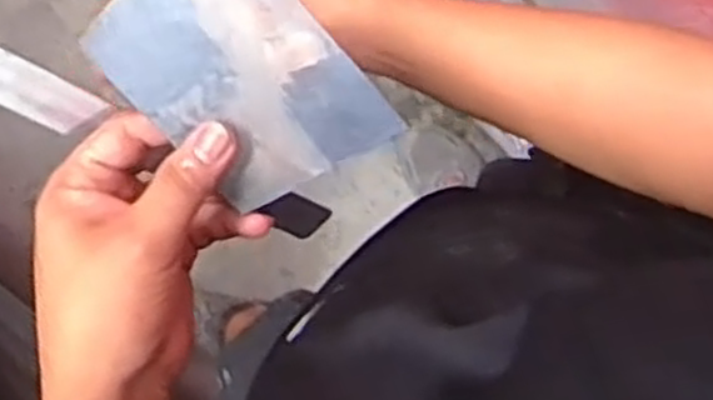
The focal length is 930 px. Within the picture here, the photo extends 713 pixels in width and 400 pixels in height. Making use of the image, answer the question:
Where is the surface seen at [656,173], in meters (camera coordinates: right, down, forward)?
(0.144, -0.013, 0.435)

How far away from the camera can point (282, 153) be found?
15.96 inches

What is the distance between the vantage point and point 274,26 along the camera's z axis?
0.379m

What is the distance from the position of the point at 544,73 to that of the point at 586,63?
0.88 inches

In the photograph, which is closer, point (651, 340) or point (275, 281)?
point (651, 340)

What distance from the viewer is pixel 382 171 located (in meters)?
1.338

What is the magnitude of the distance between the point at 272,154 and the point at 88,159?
0.076m

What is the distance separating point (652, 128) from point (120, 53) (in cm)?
23.8

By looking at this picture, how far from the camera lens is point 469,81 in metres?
0.470

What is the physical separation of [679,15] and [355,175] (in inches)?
22.27

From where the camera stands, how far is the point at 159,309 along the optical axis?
39.3 cm

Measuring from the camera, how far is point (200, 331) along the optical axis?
133.5cm

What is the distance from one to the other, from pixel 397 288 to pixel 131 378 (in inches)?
4.52

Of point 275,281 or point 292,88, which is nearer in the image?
point 292,88

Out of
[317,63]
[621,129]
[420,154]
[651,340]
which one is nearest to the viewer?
[651,340]

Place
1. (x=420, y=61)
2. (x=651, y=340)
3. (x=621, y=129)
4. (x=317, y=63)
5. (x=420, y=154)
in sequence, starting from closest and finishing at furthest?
1. (x=651, y=340)
2. (x=317, y=63)
3. (x=621, y=129)
4. (x=420, y=61)
5. (x=420, y=154)

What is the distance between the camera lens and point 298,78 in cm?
38.8

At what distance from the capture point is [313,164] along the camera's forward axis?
0.408m

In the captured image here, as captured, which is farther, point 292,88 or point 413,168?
point 413,168

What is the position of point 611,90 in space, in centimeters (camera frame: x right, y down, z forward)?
(12.1, -5.2, 42.9)

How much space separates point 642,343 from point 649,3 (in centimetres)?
77.6

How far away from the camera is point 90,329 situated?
38.2 centimetres

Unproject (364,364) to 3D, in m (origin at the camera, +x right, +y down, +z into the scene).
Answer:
(0.004, 0.069, 0.395)
